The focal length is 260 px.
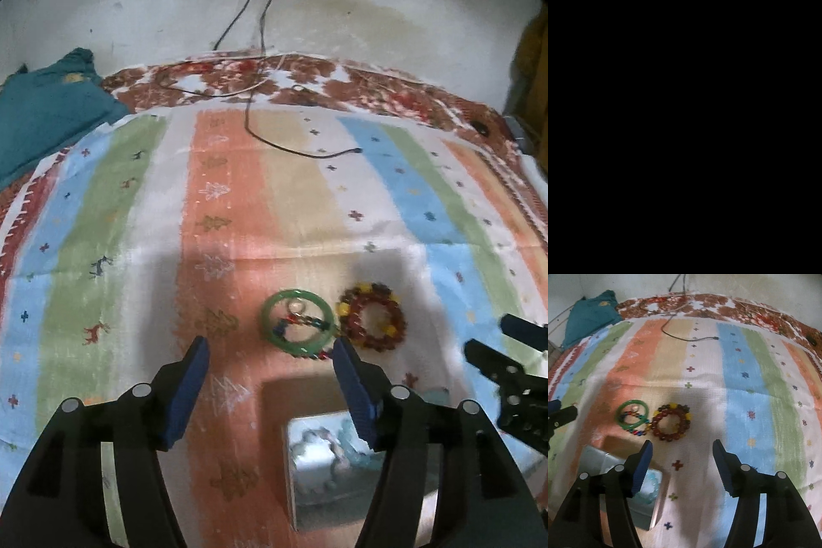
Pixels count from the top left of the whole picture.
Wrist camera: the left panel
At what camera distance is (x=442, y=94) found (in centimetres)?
69.2

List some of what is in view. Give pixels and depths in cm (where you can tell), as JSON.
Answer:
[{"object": "white bead bracelet", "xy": [323, 457]}, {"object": "multicoloured bead string", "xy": [310, 324]}, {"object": "teal garment", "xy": [42, 118]}, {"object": "striped cloth", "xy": [140, 253], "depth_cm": 27.7}, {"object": "black cable", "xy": [285, 149]}]

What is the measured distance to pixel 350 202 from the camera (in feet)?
1.18

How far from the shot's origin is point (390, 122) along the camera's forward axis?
1.849ft

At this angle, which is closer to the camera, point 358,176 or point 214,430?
point 214,430

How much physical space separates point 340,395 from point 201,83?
2.508 ft

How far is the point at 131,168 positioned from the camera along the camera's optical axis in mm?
365

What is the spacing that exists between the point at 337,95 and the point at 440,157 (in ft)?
1.08

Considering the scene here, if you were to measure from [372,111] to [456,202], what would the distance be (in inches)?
14.38

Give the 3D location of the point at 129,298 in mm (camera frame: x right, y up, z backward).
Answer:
(-156, -26, -249)

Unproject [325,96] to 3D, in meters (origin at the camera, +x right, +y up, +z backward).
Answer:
(0.144, 0.488, -0.580)

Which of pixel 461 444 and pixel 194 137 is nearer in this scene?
pixel 461 444

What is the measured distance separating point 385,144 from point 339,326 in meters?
0.44

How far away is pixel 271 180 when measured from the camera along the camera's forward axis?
14.49 inches

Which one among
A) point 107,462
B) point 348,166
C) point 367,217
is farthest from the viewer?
point 348,166

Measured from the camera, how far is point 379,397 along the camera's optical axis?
74mm

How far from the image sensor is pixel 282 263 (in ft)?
0.97

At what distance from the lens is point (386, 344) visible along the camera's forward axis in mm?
254
